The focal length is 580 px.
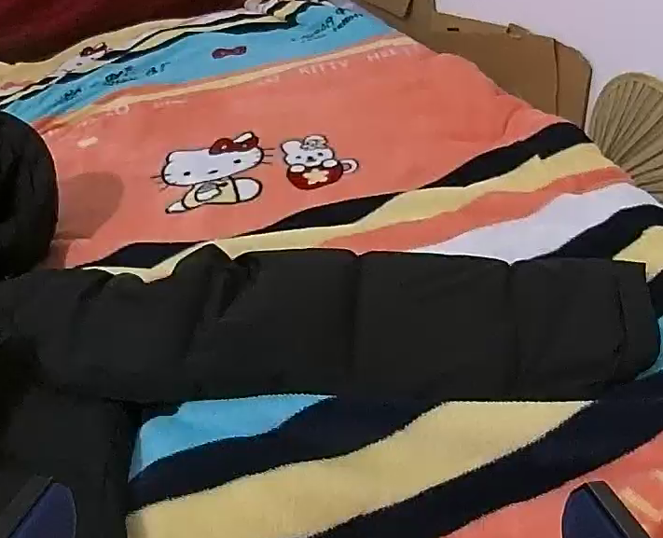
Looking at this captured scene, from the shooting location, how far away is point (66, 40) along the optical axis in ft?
4.628

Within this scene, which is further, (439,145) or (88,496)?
(439,145)

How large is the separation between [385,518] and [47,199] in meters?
0.488

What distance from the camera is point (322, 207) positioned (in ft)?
1.952

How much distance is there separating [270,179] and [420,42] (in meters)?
0.566

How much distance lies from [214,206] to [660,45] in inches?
21.20

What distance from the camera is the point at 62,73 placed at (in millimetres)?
1235

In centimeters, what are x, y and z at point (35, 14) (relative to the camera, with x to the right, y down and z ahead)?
(-81.5, -73.1, 134.6)

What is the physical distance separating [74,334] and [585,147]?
1.716 feet

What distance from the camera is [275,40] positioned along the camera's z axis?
1198mm

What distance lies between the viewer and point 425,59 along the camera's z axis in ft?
3.035

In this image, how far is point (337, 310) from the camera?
39.1 cm

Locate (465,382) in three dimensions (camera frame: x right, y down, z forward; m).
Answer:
(0.082, 0.068, 0.338)

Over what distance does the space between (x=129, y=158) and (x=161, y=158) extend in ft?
0.178

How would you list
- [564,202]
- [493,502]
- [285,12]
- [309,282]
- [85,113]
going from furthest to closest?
[285,12]
[85,113]
[564,202]
[309,282]
[493,502]

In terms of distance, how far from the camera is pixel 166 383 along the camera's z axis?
0.368 metres

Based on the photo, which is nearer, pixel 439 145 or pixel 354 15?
pixel 439 145

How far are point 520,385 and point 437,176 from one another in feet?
1.096

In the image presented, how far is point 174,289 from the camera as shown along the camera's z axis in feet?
1.339

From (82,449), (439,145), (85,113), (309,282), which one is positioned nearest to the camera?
(82,449)

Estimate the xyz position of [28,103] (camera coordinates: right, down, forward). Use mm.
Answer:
(-661, -378, 1106)

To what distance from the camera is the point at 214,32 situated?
1.267 m

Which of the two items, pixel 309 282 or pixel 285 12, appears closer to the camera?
pixel 309 282
